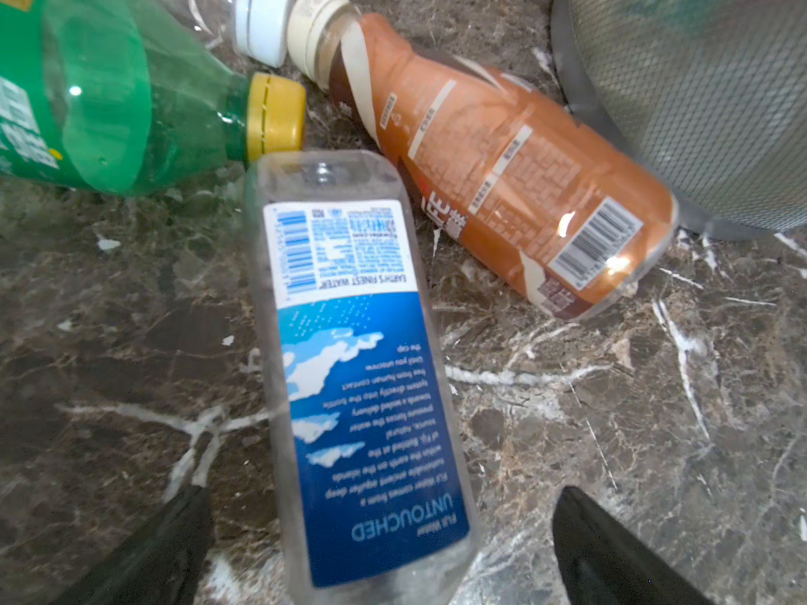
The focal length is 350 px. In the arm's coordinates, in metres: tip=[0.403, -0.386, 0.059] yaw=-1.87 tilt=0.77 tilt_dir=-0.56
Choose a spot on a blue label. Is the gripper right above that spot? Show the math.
Blue label: at (350, 376)
Spot straight below the gripper: (377, 511)
Gap right in the picture ~ -0.010 m
Gap up in the picture ~ 0.032 m
Picture right, in the arm's axes = (cos(yaw), sin(yaw)) = (cos(-1.87), sin(-1.87)) = (-0.295, -0.956)
Picture up, in the arm's axes = (-sin(yaw), cos(yaw)) = (0.956, -0.295)
Move = gap right * picture right + gap up * picture up = -0.010 * (-0.295, -0.956) + 0.032 * (0.956, -0.295) = (0.034, 0.000) m
Target = tip + move = (0.403, -0.386) + (0.034, 0.000) = (0.437, -0.386) m
Distance to move = sqrt(0.034**2 + 0.000**2) = 0.034 m
Lined up (within 0.02 m)? 0.034 >= 0.02, so no
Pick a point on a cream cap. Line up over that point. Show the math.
Cream cap: at (310, 38)
Spot straight below the gripper: (377, 511)
Gap right in the picture ~ -0.026 m
Gap up in the picture ~ 0.165 m
Picture right, in the arm's axes = (cos(yaw), sin(yaw)) = (cos(-1.87), sin(-1.87)) = (-0.295, -0.956)
Picture up, in the arm's axes = (-sin(yaw), cos(yaw)) = (0.956, -0.295)
Move = gap right * picture right + gap up * picture up = -0.026 * (-0.295, -0.956) + 0.165 * (0.956, -0.295) = (0.165, -0.024) m
Target = tip + move = (0.403, -0.386) + (0.165, -0.024) = (0.568, -0.410) m
Distance to move = sqrt(0.165**2 + (-0.024)**2) = 0.167 m
Lined up before moving (within 0.02 m)? 0.167 >= 0.02, so no
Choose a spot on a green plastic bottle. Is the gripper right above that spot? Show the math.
Green plastic bottle: at (76, 96)
Spot straight below the gripper: (377, 511)
Gap right in the picture ~ -0.084 m
Gap up in the picture ~ 0.101 m
Picture right, in the arm's axes = (cos(yaw), sin(yaw)) = (cos(-1.87), sin(-1.87)) = (-0.295, -0.956)
Picture up, in the arm's axes = (-sin(yaw), cos(yaw)) = (0.956, -0.295)
Move = gap right * picture right + gap up * picture up = -0.084 * (-0.295, -0.956) + 0.101 * (0.956, -0.295) = (0.121, 0.051) m
Target = tip + move = (0.403, -0.386) + (0.121, 0.051) = (0.524, -0.335) m
Distance to move = sqrt(0.121**2 + 0.051**2) = 0.131 m
Lined up (within 0.02 m)? 0.131 >= 0.02, so no
